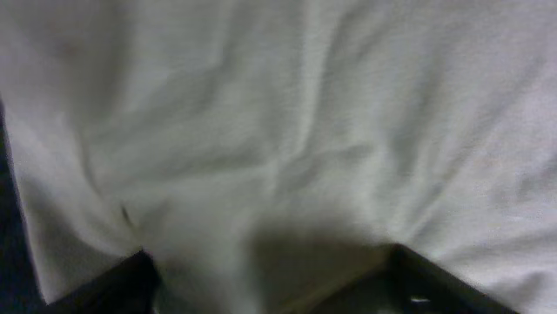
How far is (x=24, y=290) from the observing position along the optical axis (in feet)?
0.347

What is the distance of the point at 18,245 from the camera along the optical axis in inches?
4.23

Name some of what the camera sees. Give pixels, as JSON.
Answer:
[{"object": "pale fabric", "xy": [287, 123]}]
